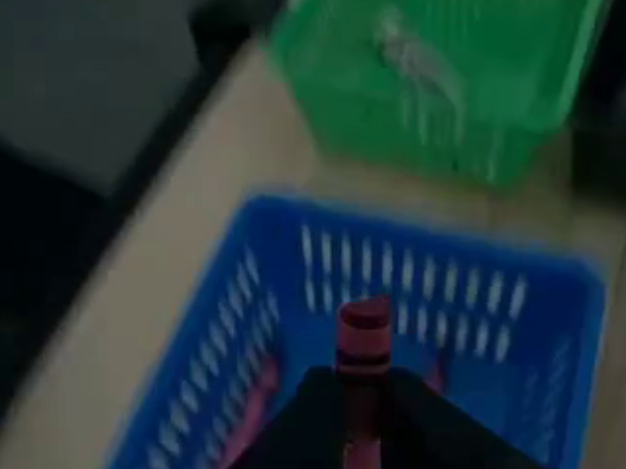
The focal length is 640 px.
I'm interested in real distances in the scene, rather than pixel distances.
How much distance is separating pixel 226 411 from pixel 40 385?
82 millimetres

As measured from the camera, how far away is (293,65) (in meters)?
0.252

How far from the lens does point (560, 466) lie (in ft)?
0.503

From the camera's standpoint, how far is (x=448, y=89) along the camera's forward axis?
0.299m

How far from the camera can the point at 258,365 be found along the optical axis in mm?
228

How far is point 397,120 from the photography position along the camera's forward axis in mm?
254

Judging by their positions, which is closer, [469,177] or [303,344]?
[303,344]

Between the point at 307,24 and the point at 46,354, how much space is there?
0.171 m

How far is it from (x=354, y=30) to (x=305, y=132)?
0.056 metres

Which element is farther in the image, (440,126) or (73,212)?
(73,212)

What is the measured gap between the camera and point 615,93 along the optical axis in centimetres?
29.7

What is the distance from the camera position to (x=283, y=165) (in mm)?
293

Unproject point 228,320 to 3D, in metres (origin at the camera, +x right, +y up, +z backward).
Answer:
(-0.027, -0.028, -0.206)

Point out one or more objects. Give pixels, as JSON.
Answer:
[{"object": "red crayon", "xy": [356, 440]}]

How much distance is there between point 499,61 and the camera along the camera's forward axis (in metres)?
0.316

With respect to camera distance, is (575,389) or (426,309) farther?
(426,309)

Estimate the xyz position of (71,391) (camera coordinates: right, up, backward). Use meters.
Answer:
(-0.092, -0.060, -0.239)

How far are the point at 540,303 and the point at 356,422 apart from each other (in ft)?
0.391
